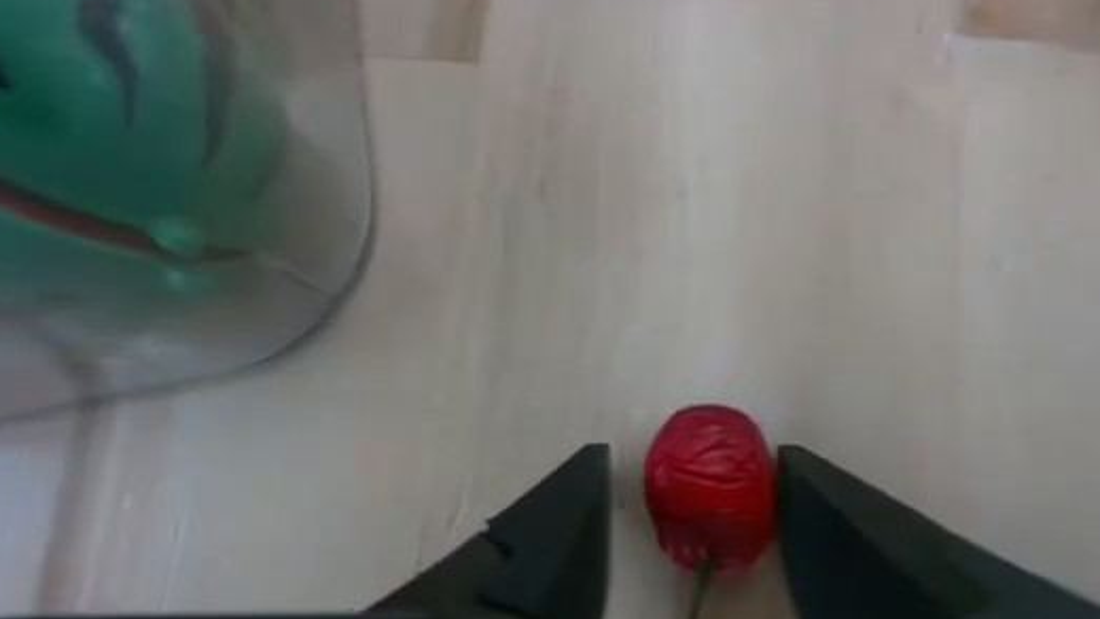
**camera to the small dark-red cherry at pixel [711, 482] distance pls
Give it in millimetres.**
Maybe 96 millimetres.

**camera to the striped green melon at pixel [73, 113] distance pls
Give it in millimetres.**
Maybe 70 millimetres.

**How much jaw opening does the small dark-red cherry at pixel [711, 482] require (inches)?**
0.7 inches or so.

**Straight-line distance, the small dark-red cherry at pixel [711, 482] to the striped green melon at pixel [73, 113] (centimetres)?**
That's roughly 8.5 centimetres.

